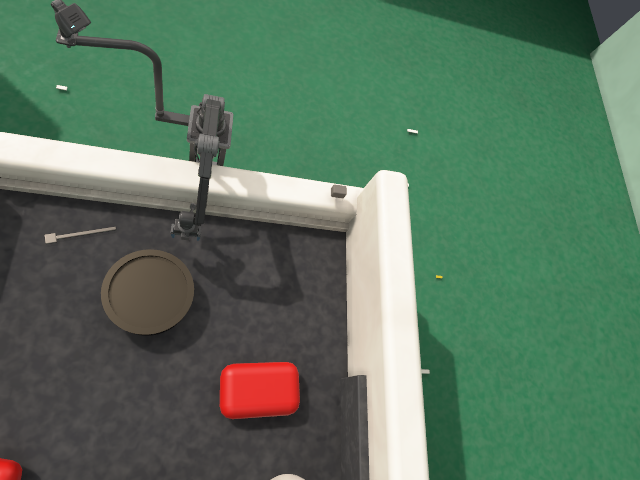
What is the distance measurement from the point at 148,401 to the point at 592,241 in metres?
3.61

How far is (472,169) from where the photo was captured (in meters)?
3.59

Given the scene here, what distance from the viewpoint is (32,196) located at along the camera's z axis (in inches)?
75.94

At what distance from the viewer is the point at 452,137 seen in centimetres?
364.5

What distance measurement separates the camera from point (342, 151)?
128.67 inches

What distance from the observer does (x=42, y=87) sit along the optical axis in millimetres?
2764

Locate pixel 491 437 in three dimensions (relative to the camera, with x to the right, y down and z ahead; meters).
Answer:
(1.103, 1.270, 2.825)

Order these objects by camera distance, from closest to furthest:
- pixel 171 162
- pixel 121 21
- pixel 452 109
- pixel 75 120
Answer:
pixel 171 162
pixel 75 120
pixel 121 21
pixel 452 109

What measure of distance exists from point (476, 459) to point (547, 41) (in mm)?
4065

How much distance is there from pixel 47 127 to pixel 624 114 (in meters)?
4.82

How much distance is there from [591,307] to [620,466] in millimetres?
1114

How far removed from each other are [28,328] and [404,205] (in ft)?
5.36

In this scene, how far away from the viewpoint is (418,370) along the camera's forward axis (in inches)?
67.48

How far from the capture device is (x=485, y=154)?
3.69 m

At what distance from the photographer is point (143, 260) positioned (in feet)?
6.18

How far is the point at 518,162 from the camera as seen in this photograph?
376.9 cm

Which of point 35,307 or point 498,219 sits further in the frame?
point 498,219

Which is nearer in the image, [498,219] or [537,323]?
[537,323]

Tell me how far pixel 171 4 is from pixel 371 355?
2.98m

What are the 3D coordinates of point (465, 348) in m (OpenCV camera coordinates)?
(0.992, 0.739, 2.994)

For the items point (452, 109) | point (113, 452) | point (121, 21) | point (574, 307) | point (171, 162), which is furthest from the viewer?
point (452, 109)

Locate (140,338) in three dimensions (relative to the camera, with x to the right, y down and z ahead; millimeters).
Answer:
(-759, 416, 1857)

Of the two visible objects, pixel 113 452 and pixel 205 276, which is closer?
pixel 113 452
